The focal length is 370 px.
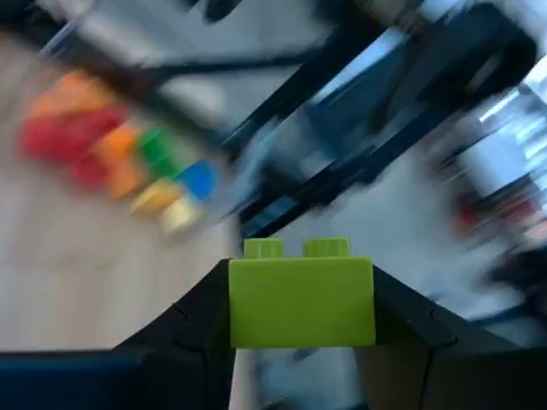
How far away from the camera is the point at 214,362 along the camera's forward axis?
0.07m

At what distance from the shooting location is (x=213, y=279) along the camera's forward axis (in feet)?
0.29

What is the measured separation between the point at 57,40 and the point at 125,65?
0.09 meters

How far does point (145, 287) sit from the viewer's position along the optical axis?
0.38 metres

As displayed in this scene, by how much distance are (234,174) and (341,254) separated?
0.53m

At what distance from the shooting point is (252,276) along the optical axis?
80mm

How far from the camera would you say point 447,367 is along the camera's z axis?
56 mm

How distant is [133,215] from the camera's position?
0.42 meters

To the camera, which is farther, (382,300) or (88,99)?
(88,99)

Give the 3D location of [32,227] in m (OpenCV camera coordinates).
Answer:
(-0.222, 0.020, 0.329)

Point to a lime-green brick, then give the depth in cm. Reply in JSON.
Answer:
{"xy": [303, 302], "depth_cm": 7.9}

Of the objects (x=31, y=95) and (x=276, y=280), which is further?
(x=31, y=95)

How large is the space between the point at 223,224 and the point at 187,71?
224mm

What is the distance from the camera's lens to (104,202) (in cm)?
40.2

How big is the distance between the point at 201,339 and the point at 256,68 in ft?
1.70

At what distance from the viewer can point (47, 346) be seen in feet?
0.94

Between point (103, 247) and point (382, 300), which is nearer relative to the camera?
point (382, 300)

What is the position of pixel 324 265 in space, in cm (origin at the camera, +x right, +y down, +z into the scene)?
(1.1, 1.3, 8.1)
